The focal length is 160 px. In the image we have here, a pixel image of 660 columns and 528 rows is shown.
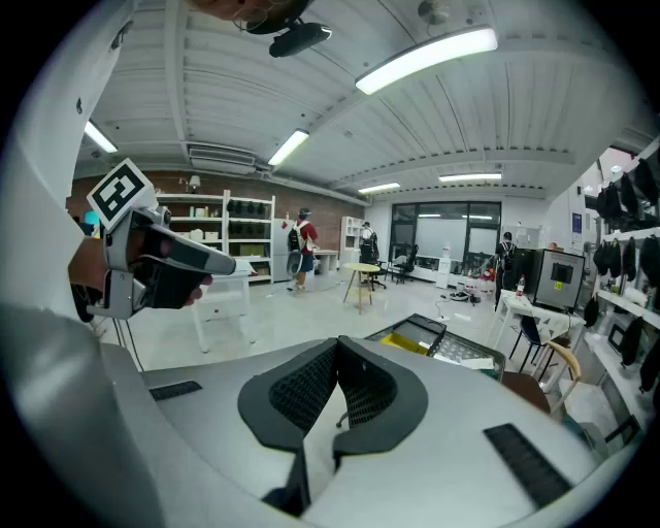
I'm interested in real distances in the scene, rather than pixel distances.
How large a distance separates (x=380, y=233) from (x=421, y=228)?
5.040 feet

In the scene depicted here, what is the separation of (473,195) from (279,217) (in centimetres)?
539.6

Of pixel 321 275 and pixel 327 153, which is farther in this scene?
pixel 321 275

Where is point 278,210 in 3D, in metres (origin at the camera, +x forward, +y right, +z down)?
(3.888, -1.524, -1.383)

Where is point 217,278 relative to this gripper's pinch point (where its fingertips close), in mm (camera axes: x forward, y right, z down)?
(1044, -1022, 86)

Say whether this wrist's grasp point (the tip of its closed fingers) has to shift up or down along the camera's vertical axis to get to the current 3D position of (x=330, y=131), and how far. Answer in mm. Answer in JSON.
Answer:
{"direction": "up", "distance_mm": 2197}

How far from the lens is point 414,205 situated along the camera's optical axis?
4778mm

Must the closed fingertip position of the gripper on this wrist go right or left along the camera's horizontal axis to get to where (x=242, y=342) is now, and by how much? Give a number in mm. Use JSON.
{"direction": "left", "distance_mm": 990}

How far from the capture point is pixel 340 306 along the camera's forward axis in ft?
8.480

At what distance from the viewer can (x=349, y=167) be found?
344.9 centimetres

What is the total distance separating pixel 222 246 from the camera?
273.3 centimetres

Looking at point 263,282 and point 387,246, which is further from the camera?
point 387,246

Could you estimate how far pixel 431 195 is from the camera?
4.218 metres

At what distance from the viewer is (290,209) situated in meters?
4.081

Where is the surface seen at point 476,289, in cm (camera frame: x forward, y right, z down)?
(307.8, 350.2, 65.9)

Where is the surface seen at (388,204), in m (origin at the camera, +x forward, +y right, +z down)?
(5.348, 1.896, -2.128)

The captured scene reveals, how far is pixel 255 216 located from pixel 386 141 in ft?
9.618

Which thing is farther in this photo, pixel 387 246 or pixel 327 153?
pixel 387 246

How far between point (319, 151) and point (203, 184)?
8.760ft

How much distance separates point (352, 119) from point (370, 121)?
27.3 cm

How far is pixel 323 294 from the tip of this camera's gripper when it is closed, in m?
3.040

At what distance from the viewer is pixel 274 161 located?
2463 millimetres

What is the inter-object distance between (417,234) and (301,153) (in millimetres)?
4136

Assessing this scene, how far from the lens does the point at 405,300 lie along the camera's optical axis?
296.8 centimetres

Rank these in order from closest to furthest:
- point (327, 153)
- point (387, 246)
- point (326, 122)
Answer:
point (326, 122) < point (327, 153) < point (387, 246)

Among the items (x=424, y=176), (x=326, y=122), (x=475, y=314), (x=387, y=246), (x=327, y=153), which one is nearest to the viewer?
(x=326, y=122)

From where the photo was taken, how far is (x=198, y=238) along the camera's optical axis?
7.791ft
